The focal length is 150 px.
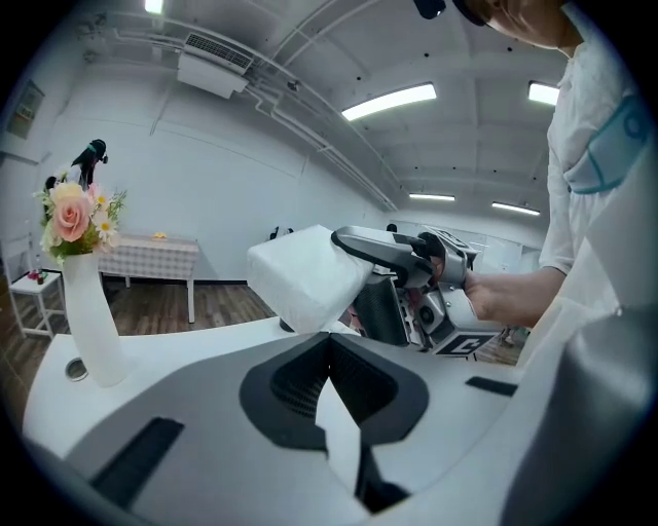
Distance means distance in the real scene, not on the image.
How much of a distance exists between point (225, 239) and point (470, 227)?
6.035 m

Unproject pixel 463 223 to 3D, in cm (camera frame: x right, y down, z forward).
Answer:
(409.1, -111.2, 376.3)

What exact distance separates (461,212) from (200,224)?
6262mm

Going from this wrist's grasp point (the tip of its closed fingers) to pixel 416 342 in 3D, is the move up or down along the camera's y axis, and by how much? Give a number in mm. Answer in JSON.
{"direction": "down", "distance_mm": 27}

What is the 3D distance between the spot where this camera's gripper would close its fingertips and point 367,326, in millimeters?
56

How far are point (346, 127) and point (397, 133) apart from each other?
1084 mm

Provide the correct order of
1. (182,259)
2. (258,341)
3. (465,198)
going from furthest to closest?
(465,198) > (182,259) > (258,341)

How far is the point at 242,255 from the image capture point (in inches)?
91.90

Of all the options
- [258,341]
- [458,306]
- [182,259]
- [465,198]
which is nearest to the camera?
[458,306]

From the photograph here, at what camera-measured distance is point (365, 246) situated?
0.454ft

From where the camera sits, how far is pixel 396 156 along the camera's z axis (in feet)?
11.348

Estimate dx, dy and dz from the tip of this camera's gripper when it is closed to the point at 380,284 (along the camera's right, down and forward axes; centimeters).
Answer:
(4.7, -2.9, 4.5)

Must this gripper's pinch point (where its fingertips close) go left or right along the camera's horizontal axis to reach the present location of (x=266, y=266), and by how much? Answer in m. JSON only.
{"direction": "left", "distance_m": 0.056}

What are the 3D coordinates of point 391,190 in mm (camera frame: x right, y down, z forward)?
(2100, -2314, 4695)

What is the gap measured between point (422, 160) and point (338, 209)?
2566mm

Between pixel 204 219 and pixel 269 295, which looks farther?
pixel 204 219

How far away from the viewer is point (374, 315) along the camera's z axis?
0.152m

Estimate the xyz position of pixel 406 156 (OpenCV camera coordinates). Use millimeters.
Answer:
(2023, -2666, 3309)

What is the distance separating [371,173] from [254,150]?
296.7 cm

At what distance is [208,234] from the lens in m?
1.903

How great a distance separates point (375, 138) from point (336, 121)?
1.117m

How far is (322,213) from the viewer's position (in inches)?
130.84

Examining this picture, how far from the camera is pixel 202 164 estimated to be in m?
1.591

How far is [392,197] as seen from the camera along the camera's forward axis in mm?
4838

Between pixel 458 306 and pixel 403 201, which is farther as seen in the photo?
pixel 403 201

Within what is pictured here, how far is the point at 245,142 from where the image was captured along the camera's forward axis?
1892 millimetres

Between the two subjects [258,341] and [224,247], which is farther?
[224,247]
